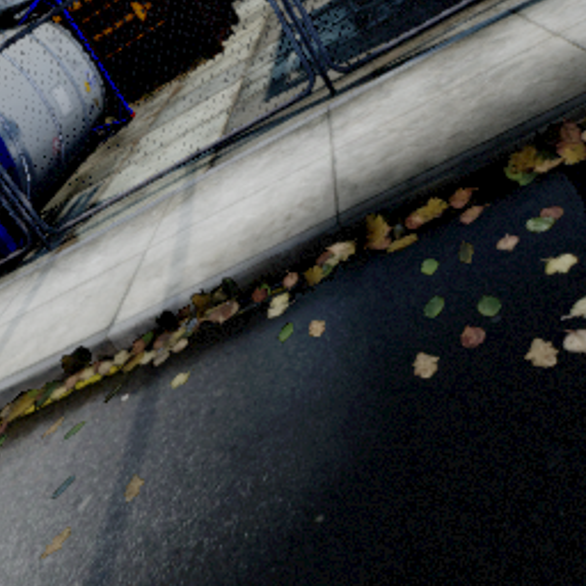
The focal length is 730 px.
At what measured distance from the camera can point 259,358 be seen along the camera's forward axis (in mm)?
4174

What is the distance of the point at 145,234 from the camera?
686 cm

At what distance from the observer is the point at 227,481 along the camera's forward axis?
3.37 meters

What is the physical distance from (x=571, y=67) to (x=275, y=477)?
334cm

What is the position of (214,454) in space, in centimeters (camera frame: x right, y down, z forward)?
(-40, 79, 361)

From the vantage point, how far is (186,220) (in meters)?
6.51

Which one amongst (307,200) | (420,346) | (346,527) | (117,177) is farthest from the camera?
(117,177)

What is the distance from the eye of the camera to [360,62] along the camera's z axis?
290 inches

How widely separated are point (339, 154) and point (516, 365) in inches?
123

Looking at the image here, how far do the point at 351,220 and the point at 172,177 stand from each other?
413 cm

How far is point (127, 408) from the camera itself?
4.50m

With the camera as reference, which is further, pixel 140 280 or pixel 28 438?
pixel 140 280

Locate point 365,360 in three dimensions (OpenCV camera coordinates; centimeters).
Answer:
(33, 32, 363)

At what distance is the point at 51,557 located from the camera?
3.57 meters

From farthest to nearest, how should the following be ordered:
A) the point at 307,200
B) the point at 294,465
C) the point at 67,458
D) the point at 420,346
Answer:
the point at 307,200
the point at 67,458
the point at 420,346
the point at 294,465

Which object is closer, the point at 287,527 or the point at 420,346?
the point at 287,527

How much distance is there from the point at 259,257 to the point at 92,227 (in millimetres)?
4067

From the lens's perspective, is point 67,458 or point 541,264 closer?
point 541,264

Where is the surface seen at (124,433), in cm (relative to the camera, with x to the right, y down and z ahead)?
(-100, 82, 424)

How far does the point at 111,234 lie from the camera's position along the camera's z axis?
7568mm

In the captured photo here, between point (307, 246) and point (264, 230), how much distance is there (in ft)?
2.00

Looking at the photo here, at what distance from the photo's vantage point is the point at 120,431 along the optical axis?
4293 mm

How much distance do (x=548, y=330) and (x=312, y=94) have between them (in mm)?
5532
